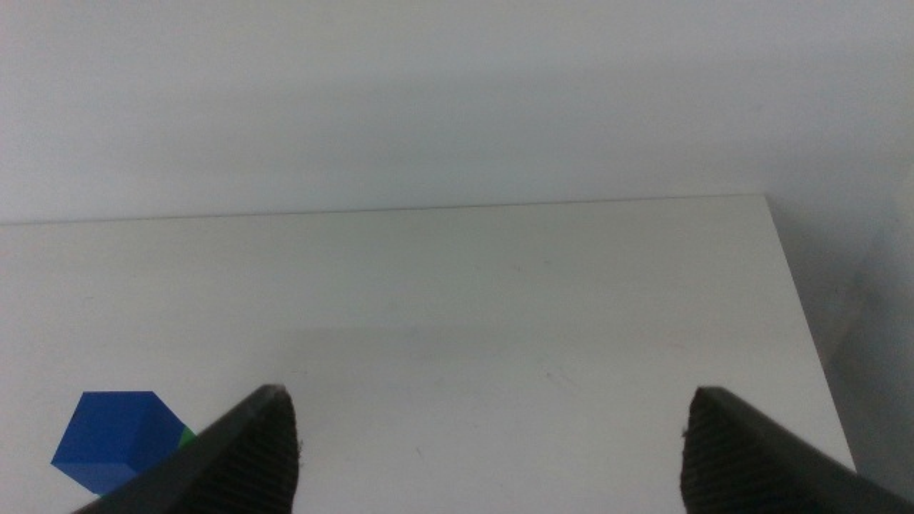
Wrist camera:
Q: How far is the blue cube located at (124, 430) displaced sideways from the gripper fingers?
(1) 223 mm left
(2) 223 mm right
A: 1
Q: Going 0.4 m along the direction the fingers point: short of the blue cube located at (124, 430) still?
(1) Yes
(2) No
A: 2
